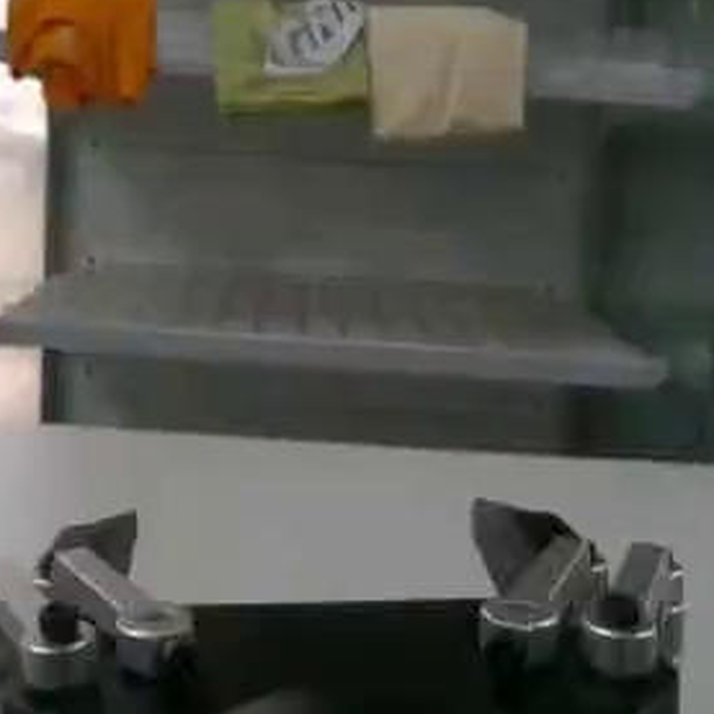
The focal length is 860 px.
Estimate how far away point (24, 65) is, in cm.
105.8
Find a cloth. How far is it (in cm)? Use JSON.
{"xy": [444, 50], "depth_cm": 104.1}
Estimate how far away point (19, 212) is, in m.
1.696
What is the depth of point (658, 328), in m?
1.205
